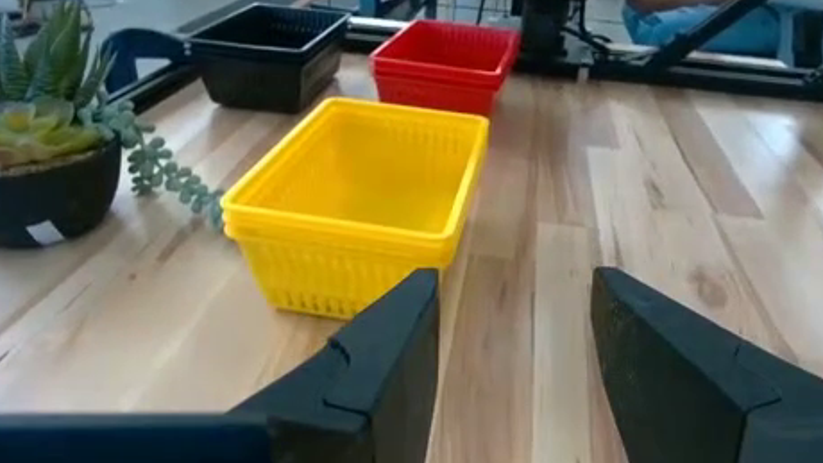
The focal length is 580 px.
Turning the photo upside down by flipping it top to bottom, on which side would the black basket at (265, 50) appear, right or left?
left
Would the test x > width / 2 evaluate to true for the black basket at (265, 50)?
no
